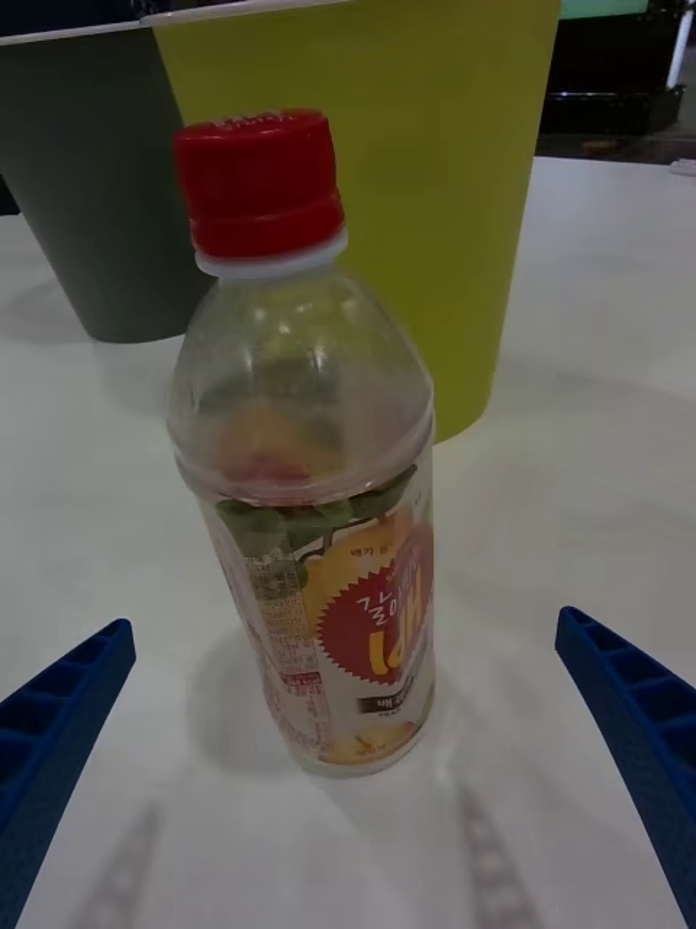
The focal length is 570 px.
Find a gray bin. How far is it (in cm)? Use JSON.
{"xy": [100, 189], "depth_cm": 42.7}
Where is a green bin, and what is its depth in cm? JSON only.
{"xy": [422, 189], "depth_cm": 25.2}
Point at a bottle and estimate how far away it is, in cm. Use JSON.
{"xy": [311, 510], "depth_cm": 12.5}
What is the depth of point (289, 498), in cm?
12.3
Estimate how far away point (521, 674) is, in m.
0.238
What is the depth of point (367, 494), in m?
0.126
